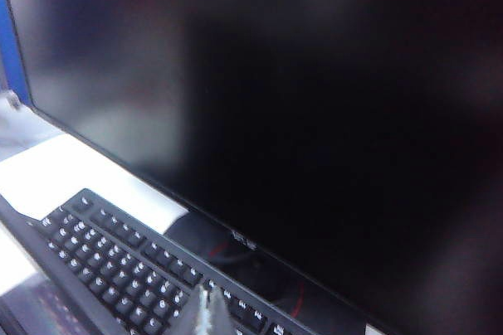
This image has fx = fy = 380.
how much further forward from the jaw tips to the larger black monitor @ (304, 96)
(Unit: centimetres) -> The forward offset of the larger black monitor @ (304, 96) from the gripper's fingertips along the gripper's axis is 14.9 cm.
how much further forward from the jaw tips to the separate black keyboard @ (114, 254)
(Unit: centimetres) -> The forward offset of the separate black keyboard @ (114, 254) from the gripper's fingertips along the gripper's axis is 23.4 cm.
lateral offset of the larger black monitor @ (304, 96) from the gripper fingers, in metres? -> Relative to the jaws, the side-to-side position of the larger black monitor @ (304, 96) is 0.043 m right.
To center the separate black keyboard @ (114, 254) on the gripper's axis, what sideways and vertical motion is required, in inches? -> To line the gripper up with the separate black keyboard @ (114, 254) in its own frame, it should move 5.5 in left and 9.8 in down.
